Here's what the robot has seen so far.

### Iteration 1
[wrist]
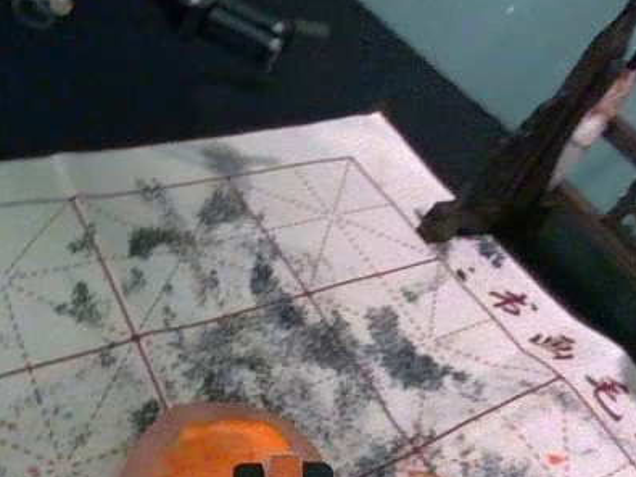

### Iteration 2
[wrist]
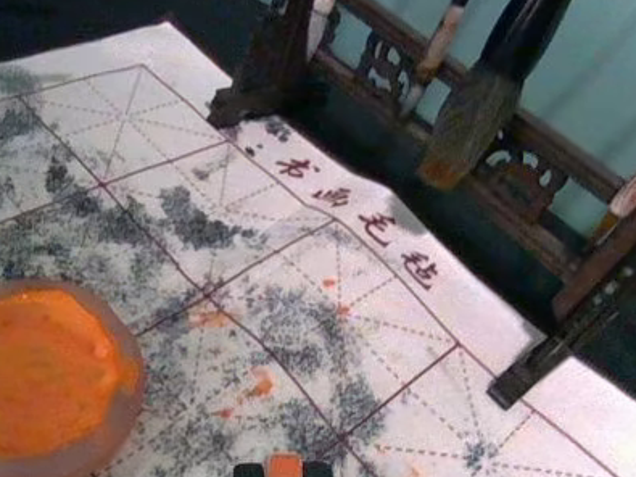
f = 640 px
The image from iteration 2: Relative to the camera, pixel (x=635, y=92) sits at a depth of 412 millimetres.
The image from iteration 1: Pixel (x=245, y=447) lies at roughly 251 millimetres from the camera.
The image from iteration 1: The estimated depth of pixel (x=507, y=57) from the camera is 536 millimetres.
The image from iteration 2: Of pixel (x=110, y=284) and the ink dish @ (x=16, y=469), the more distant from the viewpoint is pixel (x=110, y=284).
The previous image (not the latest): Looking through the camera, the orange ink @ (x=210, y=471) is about 239 millimetres away.
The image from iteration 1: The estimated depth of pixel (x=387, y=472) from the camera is 279 millimetres.
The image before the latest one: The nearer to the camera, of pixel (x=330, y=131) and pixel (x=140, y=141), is pixel (x=140, y=141).
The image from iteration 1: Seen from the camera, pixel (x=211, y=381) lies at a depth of 286 millimetres.
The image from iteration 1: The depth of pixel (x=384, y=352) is 330 millimetres.
